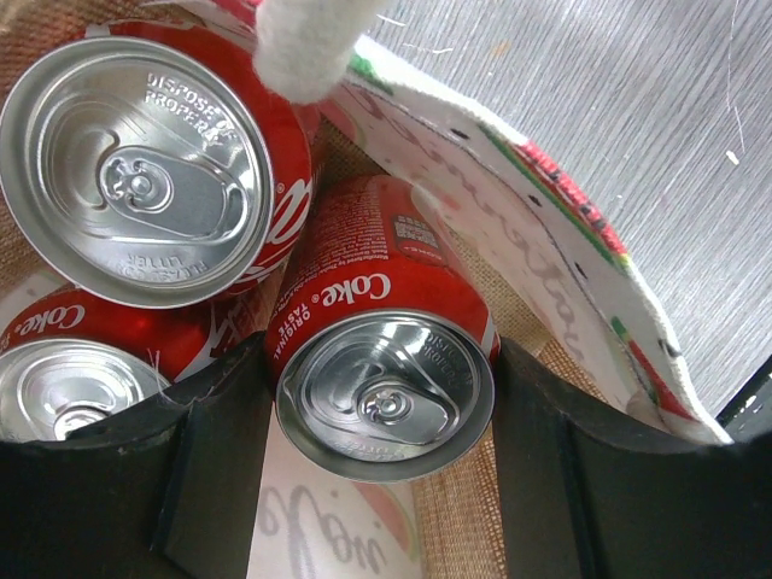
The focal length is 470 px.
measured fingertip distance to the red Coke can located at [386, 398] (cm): 4.0
